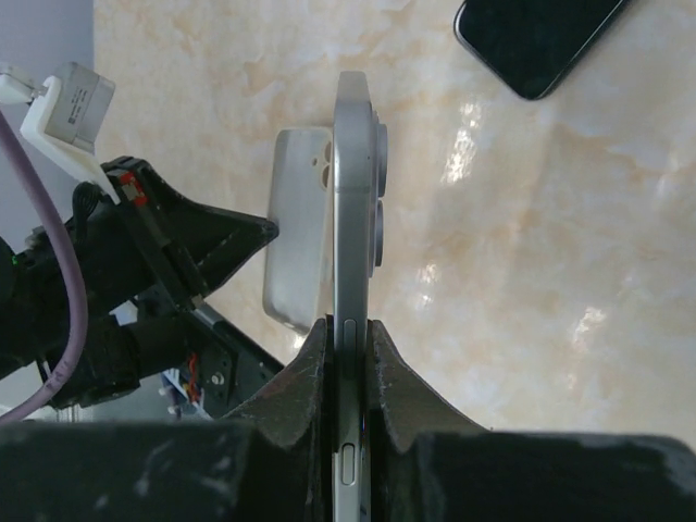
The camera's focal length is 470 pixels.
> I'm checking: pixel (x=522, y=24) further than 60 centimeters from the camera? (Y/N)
N
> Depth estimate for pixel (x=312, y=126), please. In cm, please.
36.9
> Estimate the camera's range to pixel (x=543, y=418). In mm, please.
282
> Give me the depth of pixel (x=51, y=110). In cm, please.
25.0
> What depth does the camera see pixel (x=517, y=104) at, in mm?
262
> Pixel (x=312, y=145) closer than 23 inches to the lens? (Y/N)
Y
